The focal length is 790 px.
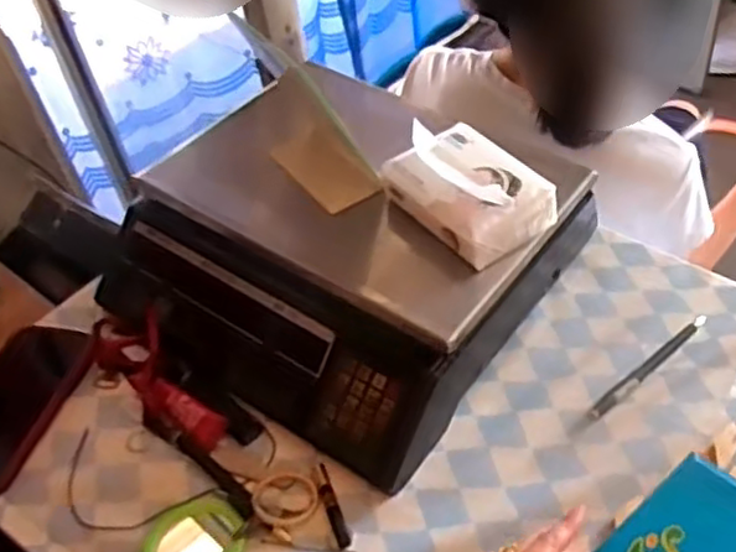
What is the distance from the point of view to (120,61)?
6.038 feet

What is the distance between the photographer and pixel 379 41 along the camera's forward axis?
235.4 cm

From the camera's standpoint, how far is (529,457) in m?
0.61

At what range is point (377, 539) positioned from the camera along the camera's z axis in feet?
1.92

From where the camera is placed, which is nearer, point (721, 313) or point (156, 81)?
point (721, 313)

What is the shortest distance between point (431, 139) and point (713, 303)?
0.30 meters

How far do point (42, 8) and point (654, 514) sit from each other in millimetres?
1594

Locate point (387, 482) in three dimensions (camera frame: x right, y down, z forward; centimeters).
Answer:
(1.8, 15.2, 59.8)

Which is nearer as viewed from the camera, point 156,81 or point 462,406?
point 462,406

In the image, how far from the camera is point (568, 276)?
732mm

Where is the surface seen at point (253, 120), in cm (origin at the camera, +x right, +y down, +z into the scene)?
(-11.1, -15.9, 82.0)

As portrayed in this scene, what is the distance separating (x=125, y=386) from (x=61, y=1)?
1.24 metres

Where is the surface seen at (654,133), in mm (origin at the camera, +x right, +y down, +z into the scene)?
(333, -165, 862)

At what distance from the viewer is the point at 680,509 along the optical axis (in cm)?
49.6

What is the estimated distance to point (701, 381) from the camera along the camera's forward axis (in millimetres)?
634

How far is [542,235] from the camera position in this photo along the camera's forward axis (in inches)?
24.76

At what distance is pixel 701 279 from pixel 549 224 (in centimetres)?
19.9

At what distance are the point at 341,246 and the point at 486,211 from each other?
0.31 metres

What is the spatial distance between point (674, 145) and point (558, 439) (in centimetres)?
42.4

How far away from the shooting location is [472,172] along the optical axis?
620 mm
